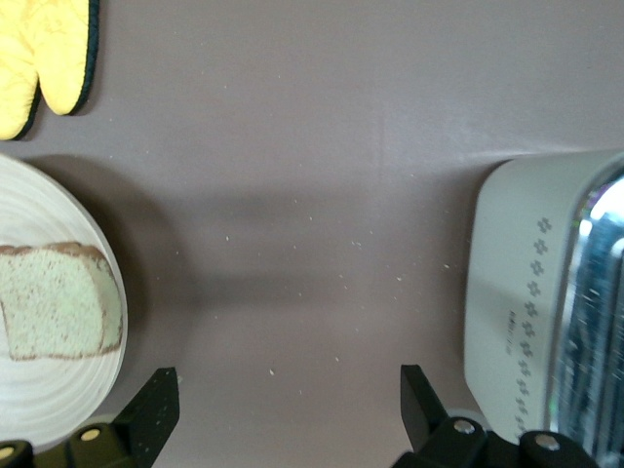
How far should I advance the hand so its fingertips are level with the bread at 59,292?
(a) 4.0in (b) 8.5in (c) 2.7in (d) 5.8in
b
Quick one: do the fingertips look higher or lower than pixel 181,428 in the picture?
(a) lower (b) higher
b
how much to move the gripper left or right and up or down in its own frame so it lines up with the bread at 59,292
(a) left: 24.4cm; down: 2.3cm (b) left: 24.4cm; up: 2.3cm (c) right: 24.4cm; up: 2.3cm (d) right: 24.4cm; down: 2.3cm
a
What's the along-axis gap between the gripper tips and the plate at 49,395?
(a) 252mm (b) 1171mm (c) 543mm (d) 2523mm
a
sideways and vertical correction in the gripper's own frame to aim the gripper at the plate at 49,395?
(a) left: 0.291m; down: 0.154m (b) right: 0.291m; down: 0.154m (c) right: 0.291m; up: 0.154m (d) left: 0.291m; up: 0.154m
a
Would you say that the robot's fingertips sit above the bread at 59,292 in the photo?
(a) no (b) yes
a
